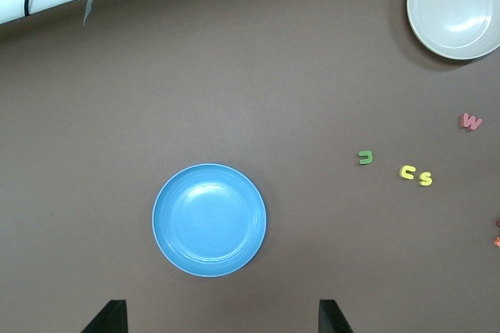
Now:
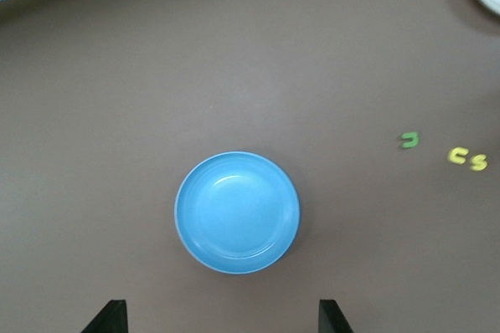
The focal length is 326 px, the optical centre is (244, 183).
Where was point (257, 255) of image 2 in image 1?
[228, 260]
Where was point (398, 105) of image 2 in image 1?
[354, 127]
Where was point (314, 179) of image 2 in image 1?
[281, 191]
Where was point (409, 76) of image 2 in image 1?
[364, 102]
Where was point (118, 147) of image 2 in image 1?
[102, 158]
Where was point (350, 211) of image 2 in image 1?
[313, 220]
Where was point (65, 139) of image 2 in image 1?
[53, 149]
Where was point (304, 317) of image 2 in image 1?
[271, 320]
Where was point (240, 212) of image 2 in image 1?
[213, 220]
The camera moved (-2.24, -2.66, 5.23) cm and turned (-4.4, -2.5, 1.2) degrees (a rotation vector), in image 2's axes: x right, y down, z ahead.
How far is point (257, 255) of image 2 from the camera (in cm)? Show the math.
Same point in image 1: (228, 260)
Lens distortion: small
With the camera's turn undone = (228, 260) rotated by (4.4, 2.5, -1.2) degrees = (244, 234)
Parallax in y = 234 - 255 = -21 px
Pixels from centre = 234 - 183 = 51 px
Depth = (focal length · move down - pixels from centre · move ahead) / parallax = (326 · (-2.66) - 51 · 5.23) / (-21) = (-867.16 - 266.73) / (-21) = -1133.89 / (-21) = 54.0 cm
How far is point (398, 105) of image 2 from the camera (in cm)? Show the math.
Same point in image 1: (354, 127)
Lens distortion: small
With the camera's turn undone = (354, 127) rotated by (4.4, 2.5, -1.2) degrees = (371, 97)
Parallax in x = 371 - 398 = -27 px
Pixels from centre = 371 - 244 = 127 px
Depth = (focal length · move right - pixels from centre · move ahead) / parallax = (326 · (-2.24) - 127 · 5.23) / (-27) = (-730.24 - 664.21) / (-27) = -1394.45 / (-27) = 51.6 cm
